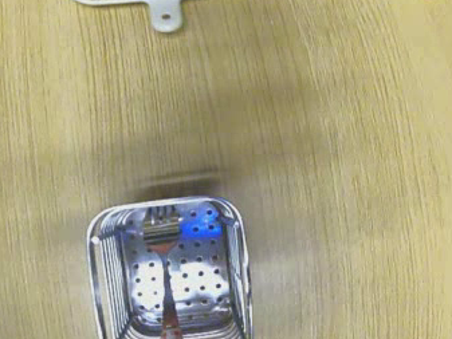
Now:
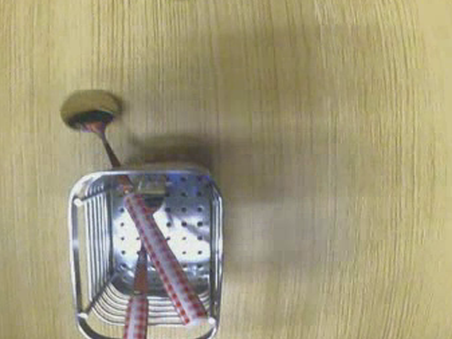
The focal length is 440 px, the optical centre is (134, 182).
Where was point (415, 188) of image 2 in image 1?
[421, 196]
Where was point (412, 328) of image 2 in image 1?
[440, 335]
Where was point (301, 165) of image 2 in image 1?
[308, 187]
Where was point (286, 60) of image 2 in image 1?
[279, 87]
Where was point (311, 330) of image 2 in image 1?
out of view
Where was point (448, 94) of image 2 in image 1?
[438, 101]
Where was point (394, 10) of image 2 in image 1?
[375, 26]
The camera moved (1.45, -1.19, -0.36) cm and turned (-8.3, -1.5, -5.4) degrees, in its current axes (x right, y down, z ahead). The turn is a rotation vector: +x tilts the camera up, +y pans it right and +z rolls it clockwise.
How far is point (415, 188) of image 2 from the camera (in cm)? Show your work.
In image 1: (421, 196)
Lens distortion: too large to triangulate
Depth ~ 26.6 cm
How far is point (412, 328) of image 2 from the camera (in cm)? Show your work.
In image 1: (440, 335)
Lens distortion: too large to triangulate
Depth ~ 27.5 cm
